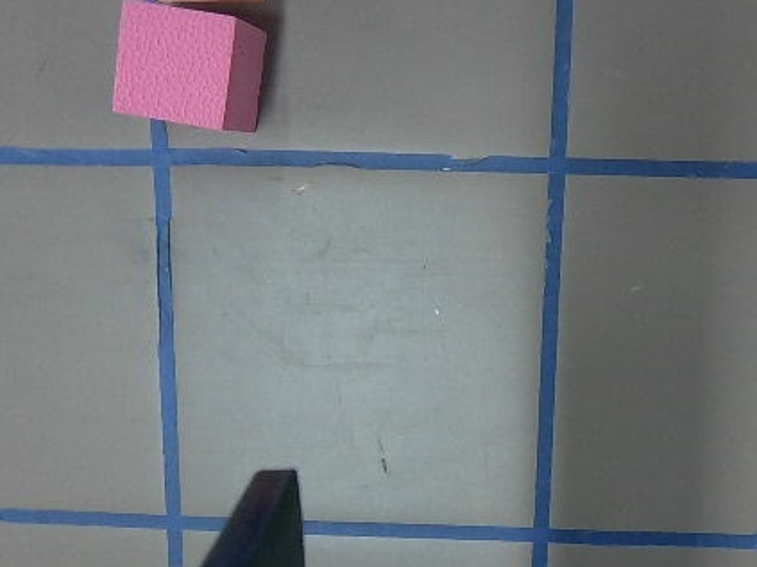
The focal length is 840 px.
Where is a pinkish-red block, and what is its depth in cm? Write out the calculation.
Location: (187, 68)
Endpoints: (119, 55), (261, 79)
Size in the image = sqrt((261 - 119)**2 + (79 - 55)**2) = 144 px
Real size ~ 7.6 cm
Depth = focal length * real size / size in the image = 840 * 7.6 / 144 = 44.3 cm
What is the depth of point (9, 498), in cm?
54.7
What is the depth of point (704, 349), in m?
0.519
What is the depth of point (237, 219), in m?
0.511
